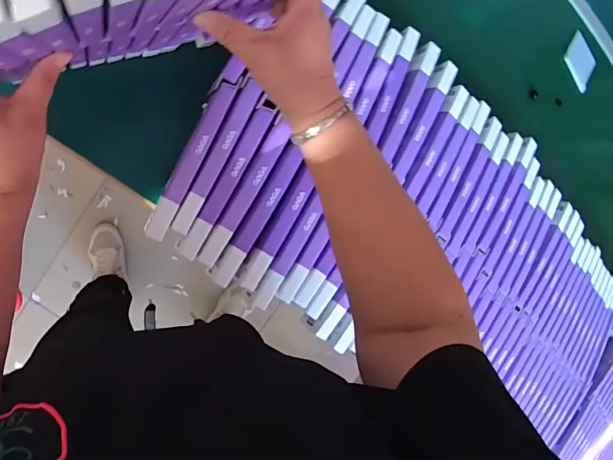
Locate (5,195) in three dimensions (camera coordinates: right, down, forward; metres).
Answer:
(-0.221, -0.026, 0.307)

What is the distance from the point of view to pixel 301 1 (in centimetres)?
33.4

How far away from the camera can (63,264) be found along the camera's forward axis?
3.773 feet

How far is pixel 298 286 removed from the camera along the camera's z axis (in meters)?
0.54

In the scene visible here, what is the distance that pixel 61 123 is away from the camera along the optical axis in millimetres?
508

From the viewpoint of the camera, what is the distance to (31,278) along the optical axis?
111.7 centimetres

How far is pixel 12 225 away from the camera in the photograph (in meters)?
0.32

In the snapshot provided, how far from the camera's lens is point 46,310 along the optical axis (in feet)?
3.74

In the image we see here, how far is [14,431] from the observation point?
0.20 meters

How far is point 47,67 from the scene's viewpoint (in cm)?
29.7

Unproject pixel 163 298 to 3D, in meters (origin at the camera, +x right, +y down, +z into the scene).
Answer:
(-0.376, 0.183, 1.237)
